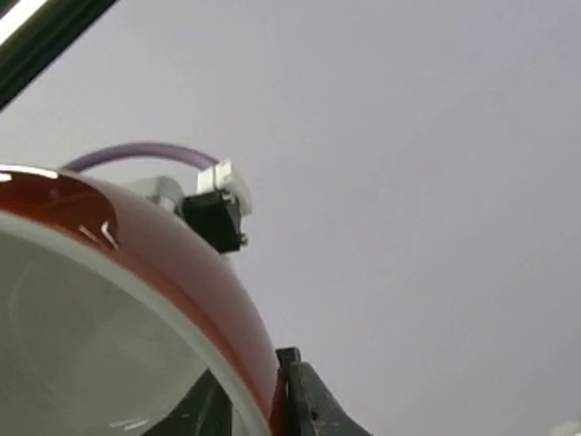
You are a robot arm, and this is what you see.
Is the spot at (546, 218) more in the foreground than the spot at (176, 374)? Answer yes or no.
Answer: No.
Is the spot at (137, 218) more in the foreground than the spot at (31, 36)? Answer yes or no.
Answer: Yes.
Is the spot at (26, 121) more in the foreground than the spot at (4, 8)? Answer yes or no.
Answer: Yes.
